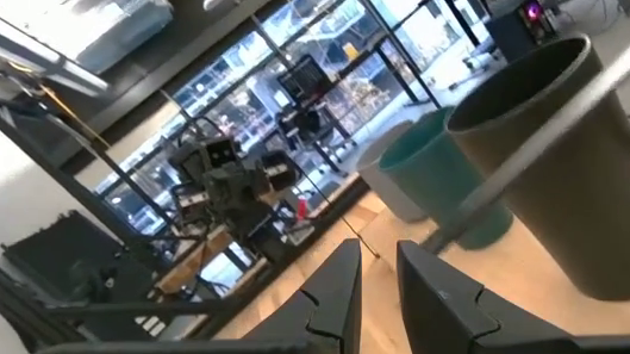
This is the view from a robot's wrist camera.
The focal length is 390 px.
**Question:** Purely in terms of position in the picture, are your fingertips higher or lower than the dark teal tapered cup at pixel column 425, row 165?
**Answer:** lower

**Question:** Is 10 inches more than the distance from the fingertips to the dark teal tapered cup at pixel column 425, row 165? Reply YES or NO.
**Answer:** YES

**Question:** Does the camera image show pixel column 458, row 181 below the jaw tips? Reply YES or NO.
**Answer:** NO

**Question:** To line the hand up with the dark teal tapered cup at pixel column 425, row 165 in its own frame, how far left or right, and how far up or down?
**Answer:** 1.7 inches right, 1.1 inches down

